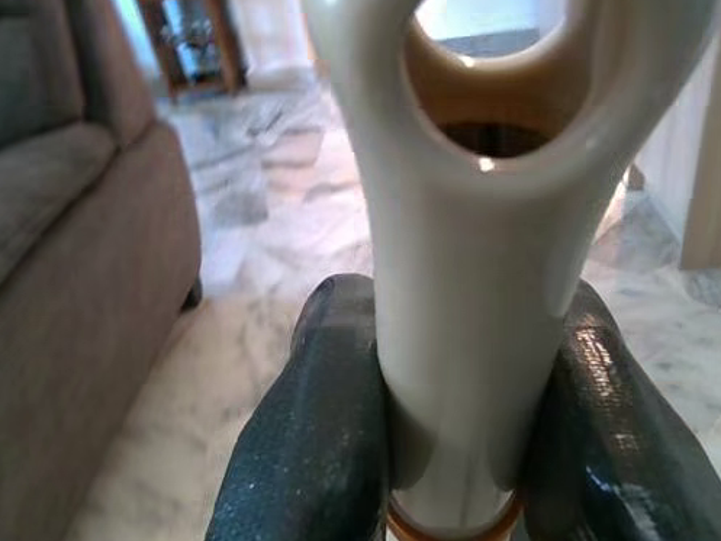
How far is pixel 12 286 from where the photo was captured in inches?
34.01

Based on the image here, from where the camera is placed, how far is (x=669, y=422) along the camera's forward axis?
6.9 cm

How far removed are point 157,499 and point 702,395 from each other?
937 millimetres

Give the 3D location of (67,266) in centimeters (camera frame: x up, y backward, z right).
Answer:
(0.7, -91.1, -43.5)

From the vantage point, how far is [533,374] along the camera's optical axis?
0.211 ft

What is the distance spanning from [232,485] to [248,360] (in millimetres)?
1229

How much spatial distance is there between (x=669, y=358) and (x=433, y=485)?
112.5 centimetres

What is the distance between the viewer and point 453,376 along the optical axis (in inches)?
2.52

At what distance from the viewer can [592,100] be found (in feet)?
0.208

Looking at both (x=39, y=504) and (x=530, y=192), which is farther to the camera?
(x=39, y=504)

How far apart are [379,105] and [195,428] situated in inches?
45.30

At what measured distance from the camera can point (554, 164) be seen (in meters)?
0.062

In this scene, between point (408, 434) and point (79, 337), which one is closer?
point (408, 434)

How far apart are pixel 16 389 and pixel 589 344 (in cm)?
95.4

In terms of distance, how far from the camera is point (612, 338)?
83 millimetres

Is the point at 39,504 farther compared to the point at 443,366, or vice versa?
the point at 39,504

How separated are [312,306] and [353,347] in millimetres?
18

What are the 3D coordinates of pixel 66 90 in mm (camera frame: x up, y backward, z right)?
(296, -1002, -482)

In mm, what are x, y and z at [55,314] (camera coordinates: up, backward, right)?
(-64, -895, -443)

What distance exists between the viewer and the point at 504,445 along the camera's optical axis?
71mm

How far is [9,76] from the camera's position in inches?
37.17
